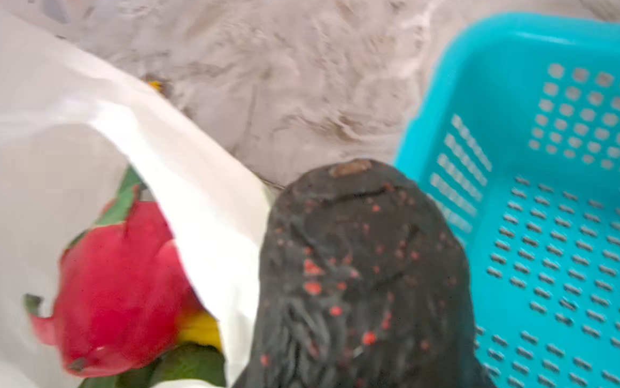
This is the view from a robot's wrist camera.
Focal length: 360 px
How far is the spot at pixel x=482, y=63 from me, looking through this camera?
I'd say 170 mm.
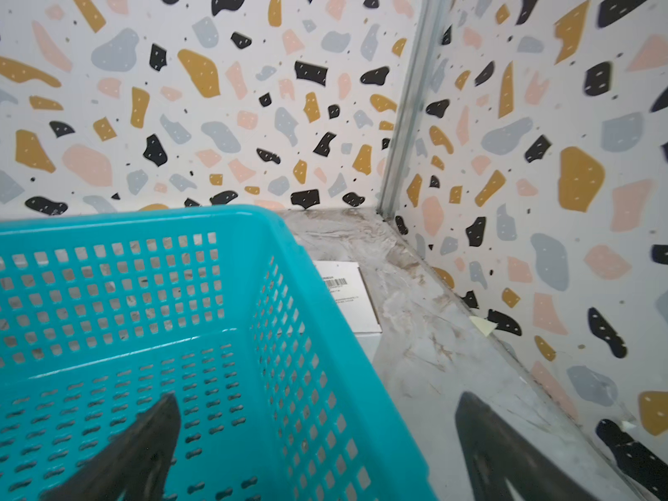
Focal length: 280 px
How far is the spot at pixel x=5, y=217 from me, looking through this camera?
I'd say 385 mm.
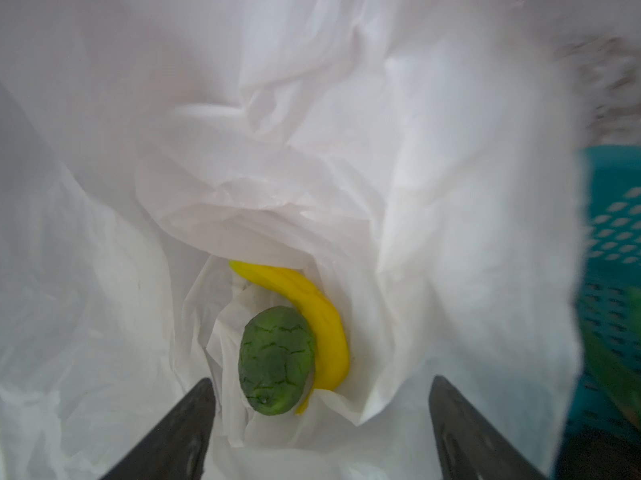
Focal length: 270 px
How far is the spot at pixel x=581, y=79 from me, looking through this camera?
I'd say 266 mm.
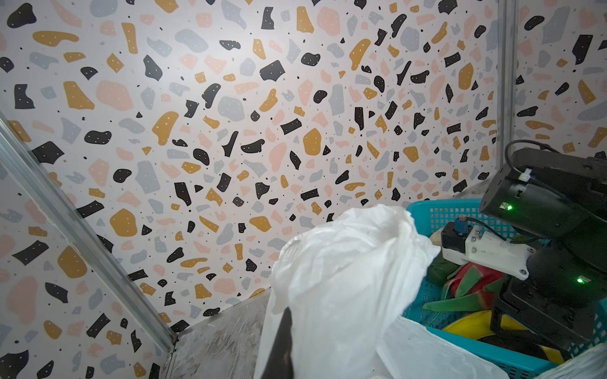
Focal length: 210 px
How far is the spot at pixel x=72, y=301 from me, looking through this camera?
I'd say 425 mm.
